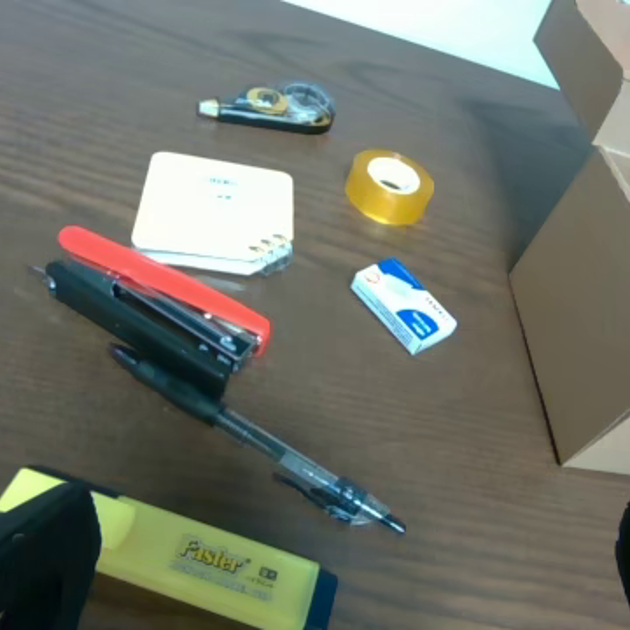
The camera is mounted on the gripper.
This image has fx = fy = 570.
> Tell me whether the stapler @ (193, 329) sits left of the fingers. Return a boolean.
true
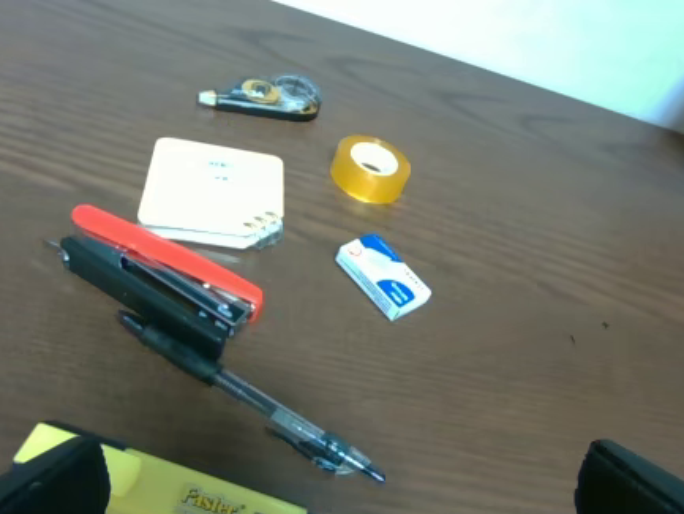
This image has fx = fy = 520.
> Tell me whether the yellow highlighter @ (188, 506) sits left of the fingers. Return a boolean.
true
